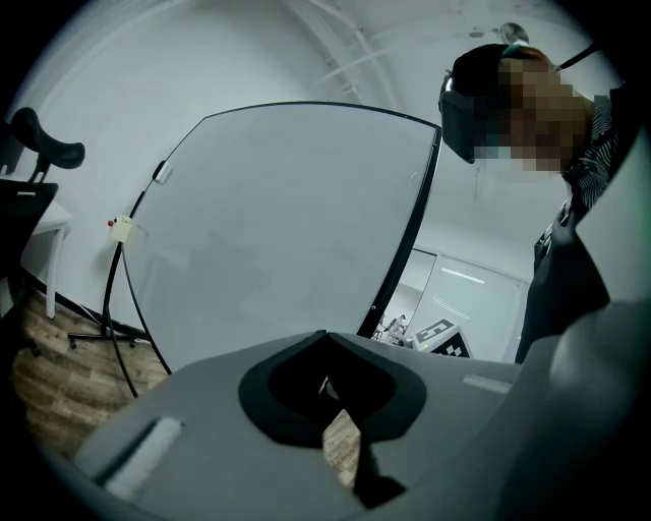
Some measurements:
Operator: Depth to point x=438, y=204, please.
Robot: Close to 87.2 inches.
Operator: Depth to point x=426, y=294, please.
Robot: Close to 75.6 inches.
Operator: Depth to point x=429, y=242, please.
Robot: Close to 83.6 inches.
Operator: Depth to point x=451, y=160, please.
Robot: Close to 66.9 inches.
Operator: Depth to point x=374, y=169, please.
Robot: Close to 13.2 inches.
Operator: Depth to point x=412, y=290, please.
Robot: Close to 84.0 inches.
